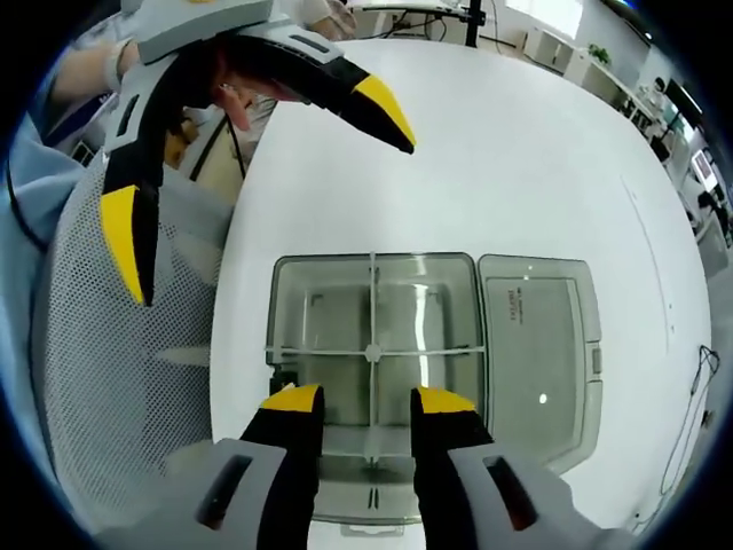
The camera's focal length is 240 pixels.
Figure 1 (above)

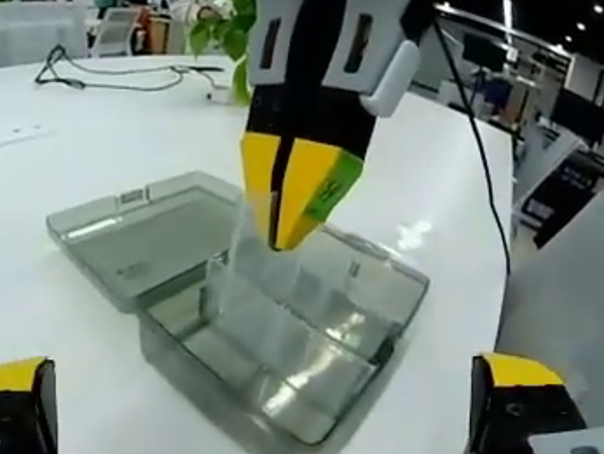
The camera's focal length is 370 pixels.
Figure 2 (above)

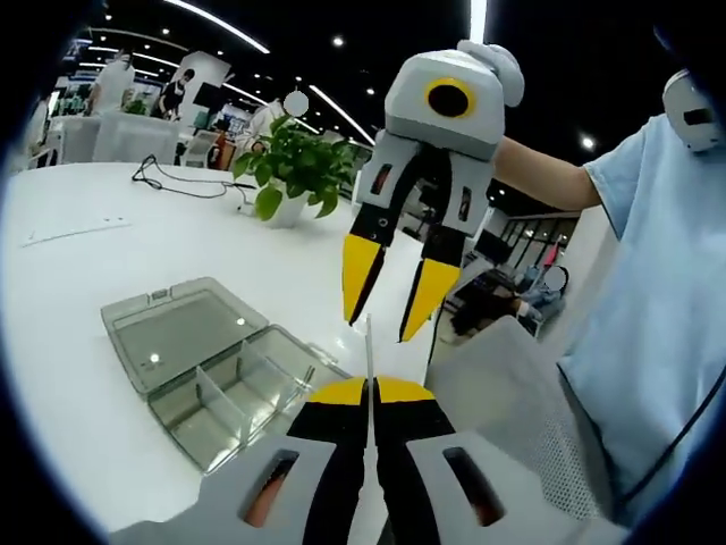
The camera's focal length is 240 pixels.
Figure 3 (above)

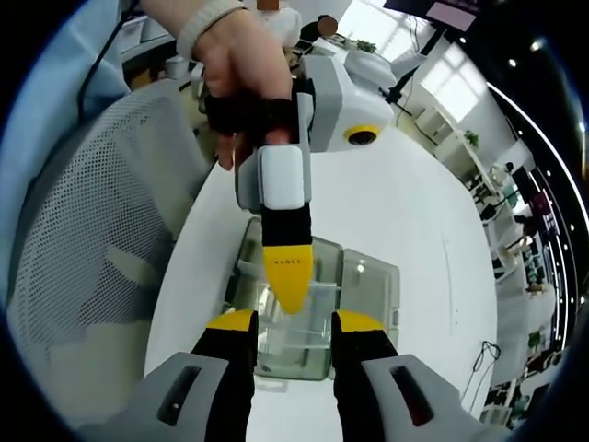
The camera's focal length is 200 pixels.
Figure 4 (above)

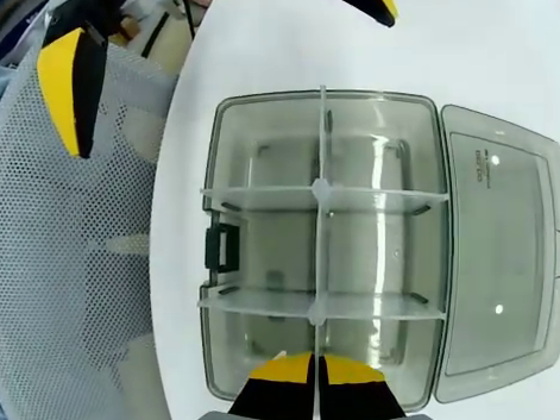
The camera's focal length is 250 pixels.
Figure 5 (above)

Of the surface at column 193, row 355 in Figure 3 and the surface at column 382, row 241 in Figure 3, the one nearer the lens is the surface at column 382, row 241 in Figure 3.
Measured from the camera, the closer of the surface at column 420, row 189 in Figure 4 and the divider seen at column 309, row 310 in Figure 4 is the divider seen at column 309, row 310 in Figure 4.
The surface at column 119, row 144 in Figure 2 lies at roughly 430mm from the camera.
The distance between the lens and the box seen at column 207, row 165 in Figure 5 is 122mm.
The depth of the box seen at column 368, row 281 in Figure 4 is 246mm.
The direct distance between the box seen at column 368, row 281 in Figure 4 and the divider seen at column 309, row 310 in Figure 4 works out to 90mm.
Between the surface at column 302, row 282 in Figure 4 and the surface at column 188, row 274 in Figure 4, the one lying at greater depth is the surface at column 188, row 274 in Figure 4.
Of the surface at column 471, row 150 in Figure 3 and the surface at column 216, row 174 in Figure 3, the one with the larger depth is the surface at column 216, row 174 in Figure 3.
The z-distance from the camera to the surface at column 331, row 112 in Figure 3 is 4612mm.
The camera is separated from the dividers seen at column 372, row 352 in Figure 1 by 112mm.
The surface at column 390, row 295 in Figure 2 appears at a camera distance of 263mm.
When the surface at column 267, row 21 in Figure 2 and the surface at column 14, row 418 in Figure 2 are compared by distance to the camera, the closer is the surface at column 14, row 418 in Figure 2.
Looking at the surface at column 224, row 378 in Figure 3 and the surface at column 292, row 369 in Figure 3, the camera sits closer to the surface at column 224, row 378 in Figure 3.
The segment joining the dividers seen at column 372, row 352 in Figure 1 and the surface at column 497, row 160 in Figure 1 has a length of 231mm.
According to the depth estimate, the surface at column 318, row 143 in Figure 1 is 228mm from the camera.
